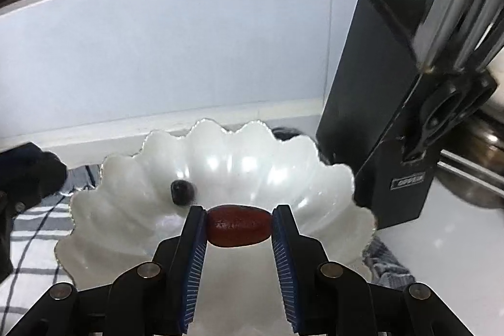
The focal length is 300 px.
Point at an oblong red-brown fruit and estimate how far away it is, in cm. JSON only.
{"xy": [238, 225], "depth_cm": 12.0}
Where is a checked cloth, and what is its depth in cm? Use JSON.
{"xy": [37, 236], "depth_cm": 30.2}
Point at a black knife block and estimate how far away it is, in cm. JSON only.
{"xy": [395, 110], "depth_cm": 20.5}
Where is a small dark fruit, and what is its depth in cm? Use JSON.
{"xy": [182, 191], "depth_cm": 32.8}
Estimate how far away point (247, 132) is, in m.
0.352
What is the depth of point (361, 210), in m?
0.246
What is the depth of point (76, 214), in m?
0.257
